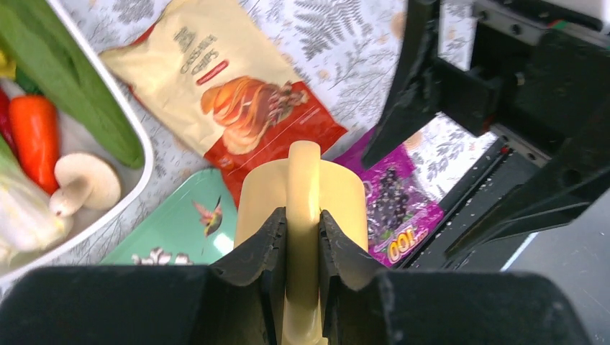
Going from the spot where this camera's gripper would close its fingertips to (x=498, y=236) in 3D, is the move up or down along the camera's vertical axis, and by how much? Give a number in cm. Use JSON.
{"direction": "down", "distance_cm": 1.9}

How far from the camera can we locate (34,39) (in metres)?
0.334

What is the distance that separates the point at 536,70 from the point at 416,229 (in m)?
0.286

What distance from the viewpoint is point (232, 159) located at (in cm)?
41.1

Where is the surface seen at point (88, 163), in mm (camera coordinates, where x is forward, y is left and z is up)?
(363, 259, 15)

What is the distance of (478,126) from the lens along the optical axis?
21.3 centimetres

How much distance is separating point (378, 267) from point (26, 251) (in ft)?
1.383

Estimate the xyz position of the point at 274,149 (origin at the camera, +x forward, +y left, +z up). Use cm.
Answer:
(42.5, 4.4, 3.7)

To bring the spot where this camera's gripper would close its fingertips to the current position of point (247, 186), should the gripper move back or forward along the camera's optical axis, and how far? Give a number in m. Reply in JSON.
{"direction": "forward", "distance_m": 0.028}

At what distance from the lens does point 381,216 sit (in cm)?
38.9

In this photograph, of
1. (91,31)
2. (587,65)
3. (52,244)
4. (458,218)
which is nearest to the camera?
(587,65)

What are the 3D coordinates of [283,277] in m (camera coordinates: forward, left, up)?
(0.108, 0.008, -0.036)

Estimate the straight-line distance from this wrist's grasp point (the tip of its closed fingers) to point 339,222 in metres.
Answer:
0.022

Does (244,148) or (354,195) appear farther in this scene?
(244,148)

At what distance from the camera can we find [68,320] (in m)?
0.031

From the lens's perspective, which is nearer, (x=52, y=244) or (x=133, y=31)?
(x=52, y=244)

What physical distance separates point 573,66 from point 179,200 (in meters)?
0.419

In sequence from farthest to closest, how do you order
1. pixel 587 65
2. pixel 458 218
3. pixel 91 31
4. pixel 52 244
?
pixel 458 218, pixel 91 31, pixel 52 244, pixel 587 65

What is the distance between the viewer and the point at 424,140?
482 mm

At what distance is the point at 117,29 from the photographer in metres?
0.414

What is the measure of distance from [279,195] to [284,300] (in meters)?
0.063

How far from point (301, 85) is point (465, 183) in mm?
304

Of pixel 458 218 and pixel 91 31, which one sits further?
pixel 458 218

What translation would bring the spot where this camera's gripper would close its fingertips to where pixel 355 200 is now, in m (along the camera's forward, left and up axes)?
(0.025, -0.030, 0.005)

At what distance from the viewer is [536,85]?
0.159 m

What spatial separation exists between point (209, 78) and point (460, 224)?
1.423ft

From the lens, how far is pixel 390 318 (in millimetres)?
31
